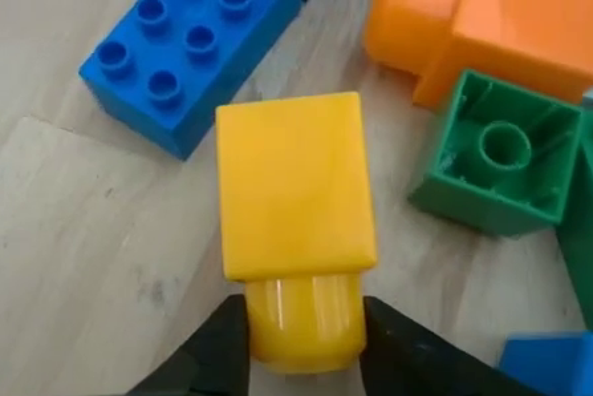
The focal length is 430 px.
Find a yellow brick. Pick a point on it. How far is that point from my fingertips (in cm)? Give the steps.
Where the fingertips would meet: at (308, 314), depth: about 10.9 cm
Yellow brick: at (295, 185), depth: about 9.2 cm
Forward = object depth - fingertip depth = 9.2 - 10.9 = -1.7 cm
Right of the fingertips: about -0.4 cm
Down from the fingertips: about -3.0 cm
Straight-line distance = sqrt(forward^2 + right^2 + down^2) = sqrt((-1.7)^2 + (-0.4)^2 + (-3.0)^2) = 3.5 cm
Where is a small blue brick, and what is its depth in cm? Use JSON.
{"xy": [167, 68], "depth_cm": 10.8}
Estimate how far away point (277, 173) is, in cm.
9.3
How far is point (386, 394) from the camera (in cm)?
8.6
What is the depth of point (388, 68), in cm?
13.5
